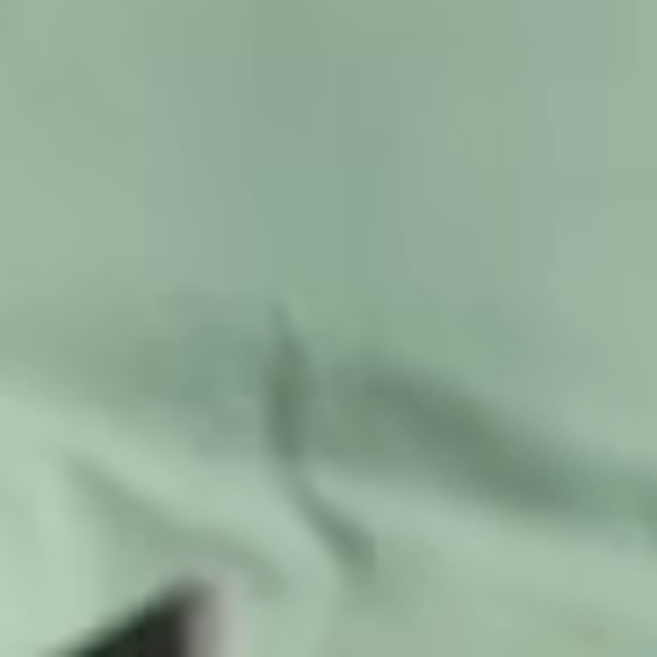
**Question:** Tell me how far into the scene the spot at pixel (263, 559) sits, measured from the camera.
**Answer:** 33.2 centimeters.

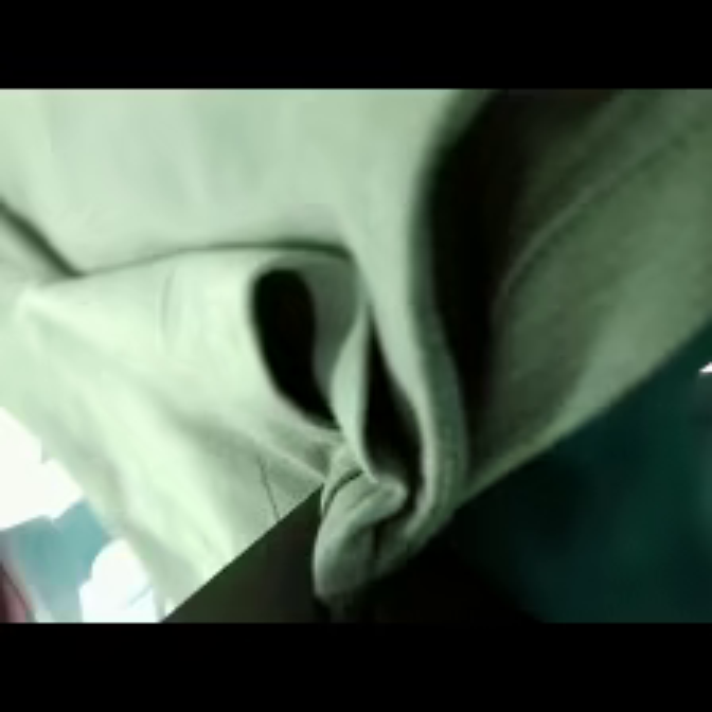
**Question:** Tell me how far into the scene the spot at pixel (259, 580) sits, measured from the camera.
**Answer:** 11.6 centimeters.

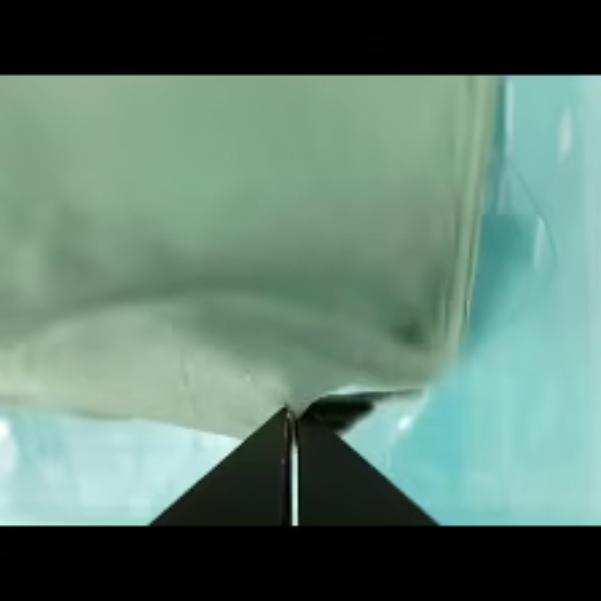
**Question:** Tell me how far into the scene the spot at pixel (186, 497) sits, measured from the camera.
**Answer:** 11.4 centimeters.

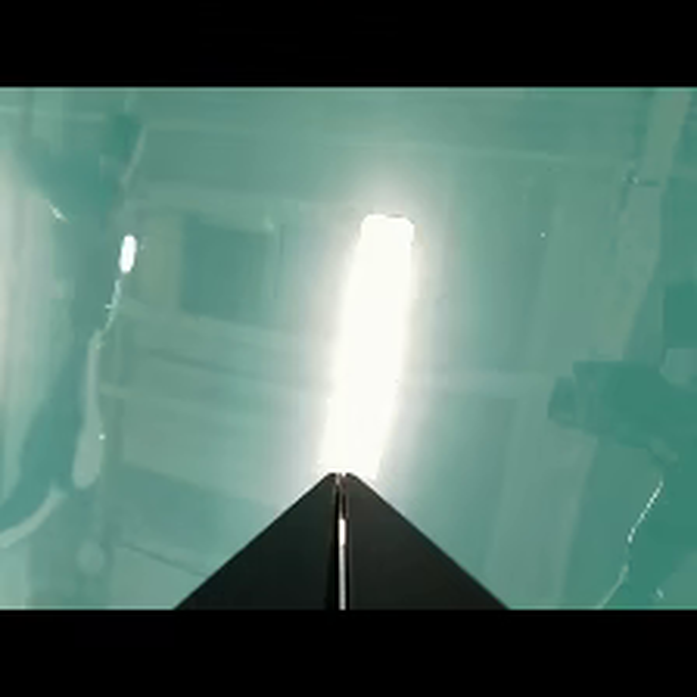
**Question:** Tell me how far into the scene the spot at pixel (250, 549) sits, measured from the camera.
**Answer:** 12.3 centimeters.

